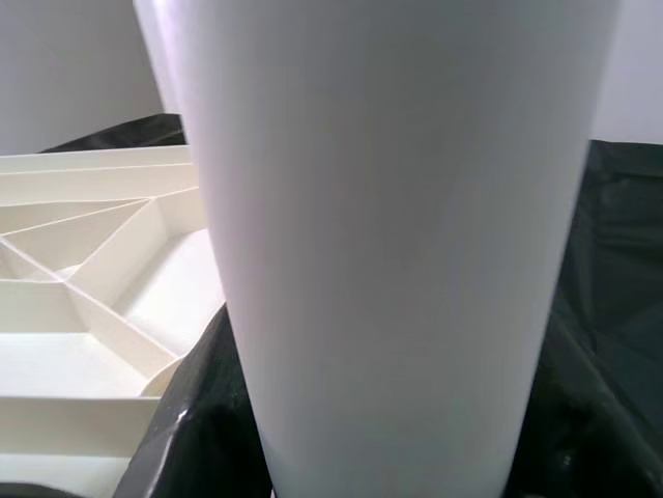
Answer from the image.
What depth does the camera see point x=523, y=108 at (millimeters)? 45 mm
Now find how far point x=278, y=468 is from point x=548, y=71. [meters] 0.06 m
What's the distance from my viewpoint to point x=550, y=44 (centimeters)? 4 cm
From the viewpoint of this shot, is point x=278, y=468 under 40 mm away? no
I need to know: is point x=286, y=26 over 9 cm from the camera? no
